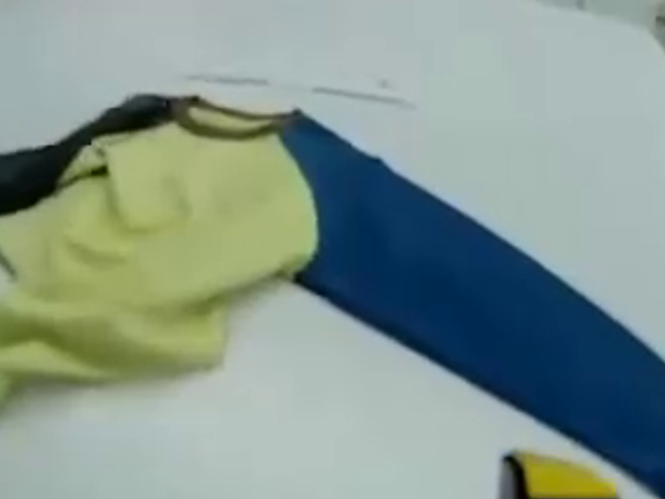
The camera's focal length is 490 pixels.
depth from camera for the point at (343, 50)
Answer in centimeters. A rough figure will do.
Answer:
65 centimetres
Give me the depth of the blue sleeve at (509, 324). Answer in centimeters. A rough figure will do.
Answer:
31 centimetres
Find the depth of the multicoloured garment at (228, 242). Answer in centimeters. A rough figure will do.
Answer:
34 centimetres
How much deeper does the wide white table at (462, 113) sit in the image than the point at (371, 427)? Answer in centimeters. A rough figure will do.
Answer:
26 centimetres
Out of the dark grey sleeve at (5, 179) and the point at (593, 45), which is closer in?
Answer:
the dark grey sleeve at (5, 179)
